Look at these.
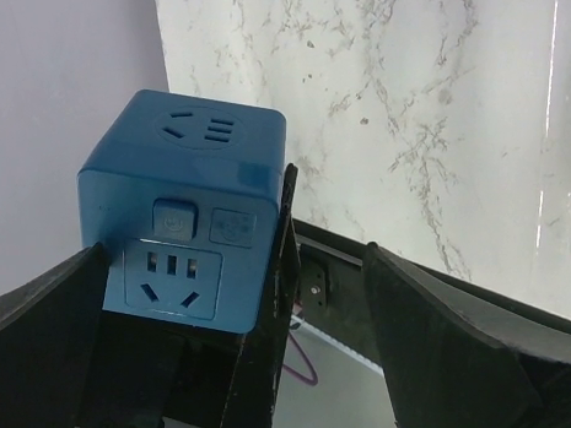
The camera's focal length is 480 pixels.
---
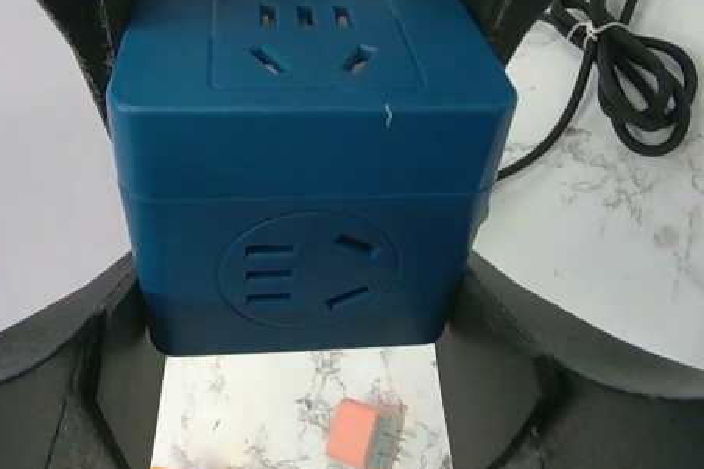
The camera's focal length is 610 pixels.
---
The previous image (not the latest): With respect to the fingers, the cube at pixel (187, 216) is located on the left.
